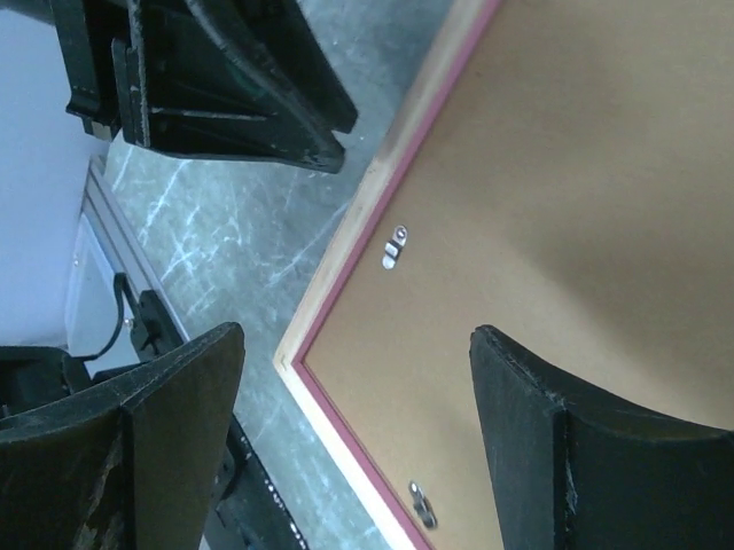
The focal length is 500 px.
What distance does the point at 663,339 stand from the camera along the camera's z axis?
171 millimetres

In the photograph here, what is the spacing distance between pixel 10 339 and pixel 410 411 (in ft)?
2.121

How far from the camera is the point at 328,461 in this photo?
12.30 inches

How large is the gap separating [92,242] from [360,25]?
45.3 cm

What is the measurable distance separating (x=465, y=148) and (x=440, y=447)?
0.141 meters

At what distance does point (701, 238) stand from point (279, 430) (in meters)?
0.281

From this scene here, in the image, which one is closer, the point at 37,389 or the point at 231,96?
the point at 231,96

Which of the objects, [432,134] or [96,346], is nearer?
[432,134]

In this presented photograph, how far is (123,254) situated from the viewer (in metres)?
0.520

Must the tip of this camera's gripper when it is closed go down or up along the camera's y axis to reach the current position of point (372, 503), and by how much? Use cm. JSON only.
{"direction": "down", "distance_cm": 10.2}

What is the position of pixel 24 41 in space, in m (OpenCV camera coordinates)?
(-0.307, -0.209, 0.446)

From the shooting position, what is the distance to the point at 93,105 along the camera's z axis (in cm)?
18.0

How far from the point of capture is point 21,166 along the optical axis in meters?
0.522

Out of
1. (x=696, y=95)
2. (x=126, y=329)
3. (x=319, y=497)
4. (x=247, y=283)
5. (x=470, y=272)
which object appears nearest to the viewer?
(x=696, y=95)

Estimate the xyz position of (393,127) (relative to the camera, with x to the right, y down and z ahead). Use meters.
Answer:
(0.013, -0.069, 0.231)

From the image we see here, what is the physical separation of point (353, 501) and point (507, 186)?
0.207 meters

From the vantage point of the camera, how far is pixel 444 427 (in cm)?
23.8

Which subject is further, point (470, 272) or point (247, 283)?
point (247, 283)

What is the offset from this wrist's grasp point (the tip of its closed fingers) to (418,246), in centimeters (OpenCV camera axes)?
(2.8, -3.2, 9.1)

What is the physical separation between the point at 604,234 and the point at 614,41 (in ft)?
0.225

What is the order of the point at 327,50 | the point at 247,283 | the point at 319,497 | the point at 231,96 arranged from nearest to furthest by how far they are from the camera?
the point at 231,96 → the point at 327,50 → the point at 319,497 → the point at 247,283

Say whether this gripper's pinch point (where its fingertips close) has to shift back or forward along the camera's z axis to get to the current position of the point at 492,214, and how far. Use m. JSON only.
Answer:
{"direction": "forward", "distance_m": 0.063}

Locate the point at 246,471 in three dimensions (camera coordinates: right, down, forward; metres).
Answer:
(-0.092, 0.150, 0.381)

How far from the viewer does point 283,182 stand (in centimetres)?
32.1

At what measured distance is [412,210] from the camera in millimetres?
240

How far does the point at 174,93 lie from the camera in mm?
187

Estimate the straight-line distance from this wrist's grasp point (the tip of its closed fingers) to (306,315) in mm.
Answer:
138
